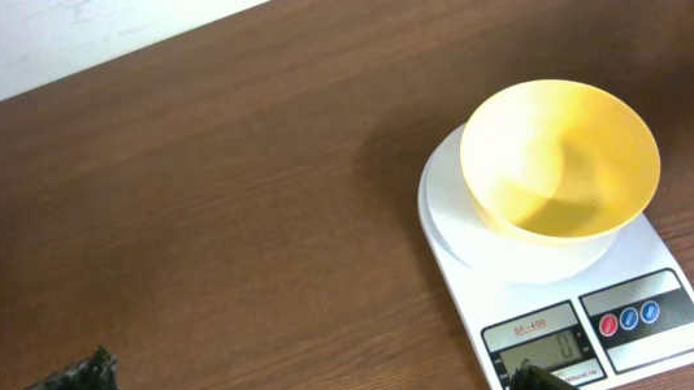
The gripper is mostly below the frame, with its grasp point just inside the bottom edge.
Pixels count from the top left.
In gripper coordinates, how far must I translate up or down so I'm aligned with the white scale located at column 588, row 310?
Down 105 mm.
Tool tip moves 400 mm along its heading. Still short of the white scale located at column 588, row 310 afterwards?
No.
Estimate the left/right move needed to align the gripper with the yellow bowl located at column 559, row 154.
Right 182 mm.
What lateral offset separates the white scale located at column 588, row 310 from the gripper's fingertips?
Right 190 mm.
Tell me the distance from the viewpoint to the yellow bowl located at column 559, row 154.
317 mm.
